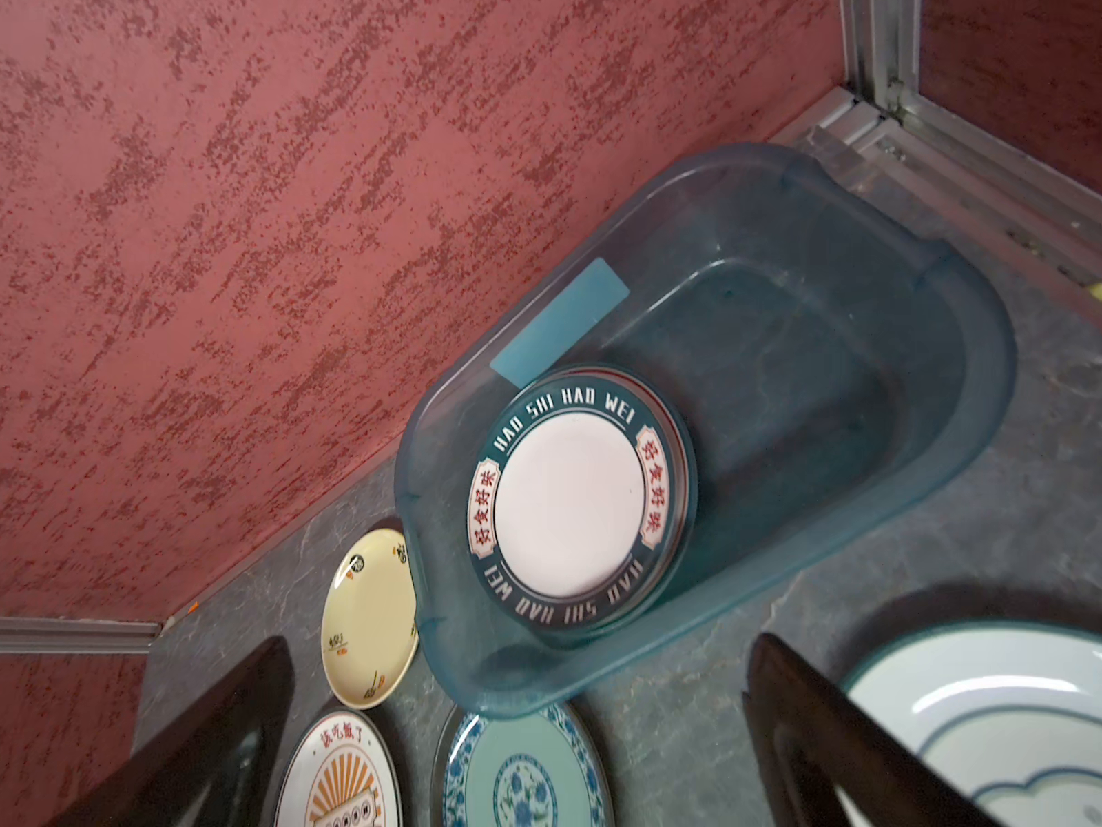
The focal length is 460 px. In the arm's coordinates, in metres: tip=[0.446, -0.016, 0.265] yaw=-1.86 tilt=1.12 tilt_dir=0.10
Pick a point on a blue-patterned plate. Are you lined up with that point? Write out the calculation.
Blue-patterned plate: at (517, 773)
Spot straight below the gripper: (774, 677)
Offset right in the image ≈ -0.184 m
Offset up in the image ≈ -0.055 m
Image right, in the arm's axes = (cos(yaw), sin(yaw)) = (cos(-1.86), sin(-1.86)) = (-0.285, -0.958)
Image up, in the arm's axes = (-sin(yaw), cos(yaw)) = (0.958, -0.285)
Move = offset right × image right + offset up × image up = -0.184 × (-0.285, -0.958) + (-0.055) × (0.958, -0.285) = (0.000, 0.192) m
New position = tip + move = (0.446, -0.016) + (0.000, 0.192) = (0.446, 0.176) m
Distance to move = √(0.000² + 0.192²) = 0.192 m
Lined up (within 0.02 m)? 0.192 ≥ 0.02, so no
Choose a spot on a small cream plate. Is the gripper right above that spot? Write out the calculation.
Small cream plate: at (370, 635)
Spot straight below the gripper: (774, 677)
Offset right in the image ≈ -0.364 m
Offset up in the image ≈ 0.039 m
Image right, in the arm's axes = (cos(yaw), sin(yaw)) = (cos(-1.86), sin(-1.86)) = (-0.285, -0.958)
Image up, in the arm's axes = (-sin(yaw), cos(yaw)) = (0.958, -0.285)
Move = offset right × image right + offset up × image up = -0.364 × (-0.285, -0.958) + 0.039 × (0.958, -0.285) = (0.141, 0.338) m
New position = tip + move = (0.446, -0.016) + (0.141, 0.338) = (0.587, 0.322) m
Distance to move = √(0.141² + 0.338²) = 0.366 m
Lined up (within 0.02 m)? 0.366 ≥ 0.02, so no
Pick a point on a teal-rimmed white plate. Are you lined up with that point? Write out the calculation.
Teal-rimmed white plate: at (1036, 713)
Spot straight below the gripper: (774, 677)
Offset right in the image ≈ 0.102 m
Offset up in the image ≈ -0.014 m
Image right, in the arm's axes = (cos(yaw), sin(yaw)) = (cos(-1.86), sin(-1.86)) = (-0.285, -0.958)
Image up, in the arm's axes = (-sin(yaw), cos(yaw)) = (0.958, -0.285)
Move = offset right × image right + offset up × image up = 0.102 × (-0.285, -0.958) + (-0.014) × (0.958, -0.285) = (-0.042, -0.094) m
New position = tip + move = (0.446, -0.016) + (-0.042, -0.094) = (0.404, -0.110) m
Distance to move = √((-0.042)² + (-0.094)²) = 0.103 m
Lined up (within 0.02 m)? 0.103 ≥ 0.02, so no
